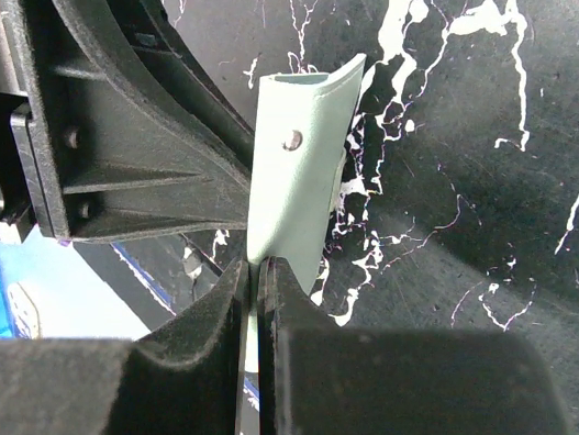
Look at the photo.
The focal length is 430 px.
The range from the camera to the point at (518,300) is 16.9 centimetres.
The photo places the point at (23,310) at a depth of 66.2 centimetres.
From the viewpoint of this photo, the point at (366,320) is 22.1 centimetres away.
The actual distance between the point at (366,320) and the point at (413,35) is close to 13.4 centimetres.
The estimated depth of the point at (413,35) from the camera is 16.5 centimetres.
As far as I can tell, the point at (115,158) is 14.6 centimetres from the camera.
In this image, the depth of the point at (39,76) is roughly 11.2 centimetres.
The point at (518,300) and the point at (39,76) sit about 18.0 centimetres from each other.
